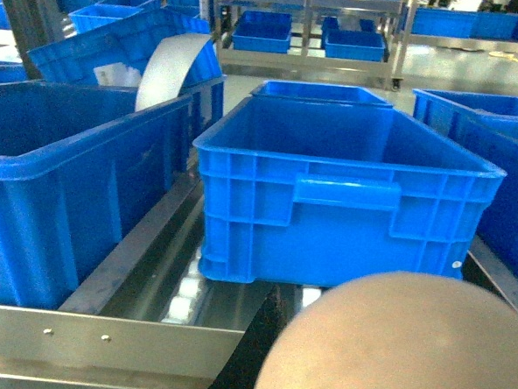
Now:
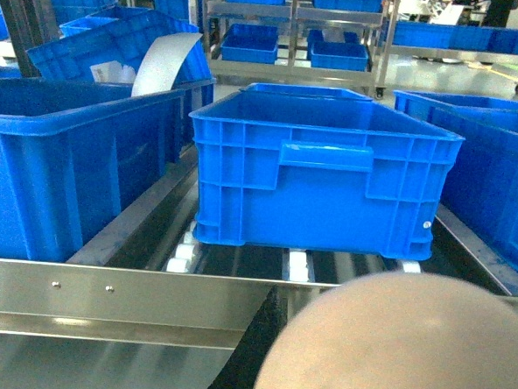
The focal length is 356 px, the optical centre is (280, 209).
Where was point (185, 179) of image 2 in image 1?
[189, 196]
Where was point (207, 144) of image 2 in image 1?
[214, 177]
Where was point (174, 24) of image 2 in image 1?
[182, 22]
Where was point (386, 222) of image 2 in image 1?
[410, 262]
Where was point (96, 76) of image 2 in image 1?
[100, 79]
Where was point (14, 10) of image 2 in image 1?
[16, 7]
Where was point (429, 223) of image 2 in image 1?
[459, 263]
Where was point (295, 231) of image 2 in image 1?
[309, 268]
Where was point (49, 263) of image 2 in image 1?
[40, 310]
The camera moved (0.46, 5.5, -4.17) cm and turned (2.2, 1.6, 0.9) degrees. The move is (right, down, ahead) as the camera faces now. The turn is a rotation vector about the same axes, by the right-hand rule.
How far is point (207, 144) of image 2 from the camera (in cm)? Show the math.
In image 1: (214, 177)
Lens distortion: small
Without the rotation = (214, 177) rotated by (-2.2, -1.6, -0.9) degrees = (203, 192)
Disparity in y = 192 - 144 = 48 px
Pixels from centre = 192 - 209 = -17 px
Depth = (focal length * move down - pixels from centre * move ahead) / disparity = (356 * 5.5 - (-17) * (-4.17)) / 48 = (1958 - 70.89) / 48 = 1887.11 / 48 = 39.3 cm
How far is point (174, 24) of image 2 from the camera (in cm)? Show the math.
In image 1: (182, 22)
Lens distortion: small
Without the rotation = (182, 22) rotated by (-2.2, -1.6, -0.9) degrees = (170, 39)
Disparity in y = 39 - 24 = 15 px
Pixels from centre = 39 - 209 = -170 px
Depth = (focal length * move down - pixels from centre * move ahead) / disparity = (356 * 5.5 - (-170) * (-4.17)) / 15 = (1958 - 708.9) / 15 = 1249.1 / 15 = 83.3 cm
